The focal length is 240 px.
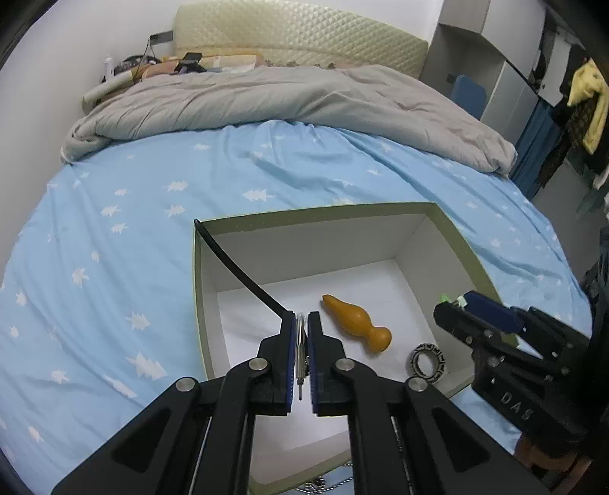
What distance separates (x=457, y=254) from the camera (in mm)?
212

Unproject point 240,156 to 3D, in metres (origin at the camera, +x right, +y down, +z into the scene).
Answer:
(-0.117, -0.169, 0.404)

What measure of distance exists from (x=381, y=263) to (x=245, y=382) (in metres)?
0.27

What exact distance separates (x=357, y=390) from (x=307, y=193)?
12.97 inches

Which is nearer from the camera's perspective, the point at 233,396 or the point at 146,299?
the point at 233,396

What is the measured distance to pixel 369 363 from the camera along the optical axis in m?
0.22

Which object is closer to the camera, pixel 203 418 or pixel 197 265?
pixel 203 418

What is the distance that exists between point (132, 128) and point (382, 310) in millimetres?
628

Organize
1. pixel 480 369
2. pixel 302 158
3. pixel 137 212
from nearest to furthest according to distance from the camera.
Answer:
1. pixel 480 369
2. pixel 137 212
3. pixel 302 158

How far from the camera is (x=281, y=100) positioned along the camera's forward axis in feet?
1.59

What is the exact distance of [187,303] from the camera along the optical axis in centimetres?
22.5

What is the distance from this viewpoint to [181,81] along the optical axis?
24.25 inches

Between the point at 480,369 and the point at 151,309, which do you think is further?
the point at 151,309

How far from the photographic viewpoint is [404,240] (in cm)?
27.4

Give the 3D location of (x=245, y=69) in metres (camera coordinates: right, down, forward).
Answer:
(-0.280, -0.877, 0.890)

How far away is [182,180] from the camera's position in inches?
13.51

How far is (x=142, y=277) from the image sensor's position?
0.749 ft

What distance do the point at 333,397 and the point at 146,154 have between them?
52.2cm

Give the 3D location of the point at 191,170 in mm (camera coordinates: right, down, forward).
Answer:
(-195, -135, 362)

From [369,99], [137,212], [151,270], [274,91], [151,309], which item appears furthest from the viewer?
[369,99]

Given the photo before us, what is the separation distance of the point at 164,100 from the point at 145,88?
17.4 cm

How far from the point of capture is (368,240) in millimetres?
248

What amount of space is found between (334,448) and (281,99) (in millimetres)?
634
